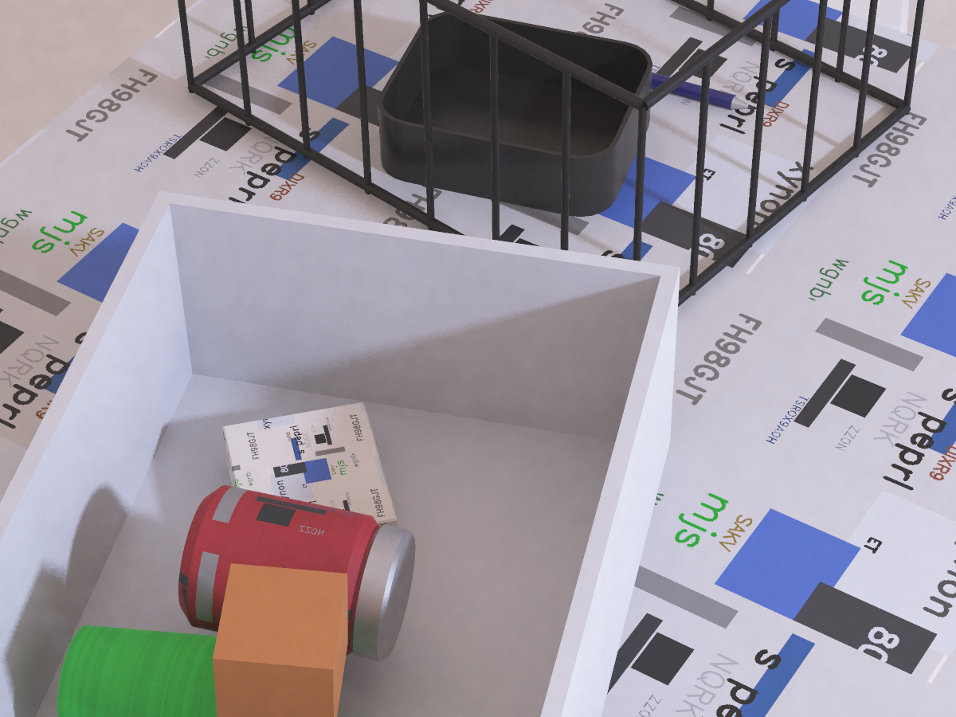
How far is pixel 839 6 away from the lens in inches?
80.11

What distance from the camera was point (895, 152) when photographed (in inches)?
55.24

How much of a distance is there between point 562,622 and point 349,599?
4.96 inches

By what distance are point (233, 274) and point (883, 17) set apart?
0.958 metres

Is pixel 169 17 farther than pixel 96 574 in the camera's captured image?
Yes

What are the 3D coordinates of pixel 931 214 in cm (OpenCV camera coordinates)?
(25.4, -8.0, 136.4)

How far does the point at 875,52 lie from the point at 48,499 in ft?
2.060

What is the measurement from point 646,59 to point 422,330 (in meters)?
0.275

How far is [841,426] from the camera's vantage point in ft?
4.088

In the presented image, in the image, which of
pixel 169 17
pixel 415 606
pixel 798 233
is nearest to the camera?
pixel 415 606

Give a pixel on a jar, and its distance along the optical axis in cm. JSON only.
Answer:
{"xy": [299, 546], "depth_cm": 107.7}

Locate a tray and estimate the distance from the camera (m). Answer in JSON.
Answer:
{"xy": [519, 115], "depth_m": 1.427}

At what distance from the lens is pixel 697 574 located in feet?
3.858

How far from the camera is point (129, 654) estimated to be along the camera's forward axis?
1065 millimetres

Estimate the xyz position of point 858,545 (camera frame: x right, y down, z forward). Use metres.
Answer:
(0.185, 0.091, 1.188)

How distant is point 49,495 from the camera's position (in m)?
1.090

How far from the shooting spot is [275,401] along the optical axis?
1.261m

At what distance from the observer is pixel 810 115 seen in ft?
4.365

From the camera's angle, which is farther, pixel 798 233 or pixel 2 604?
pixel 798 233
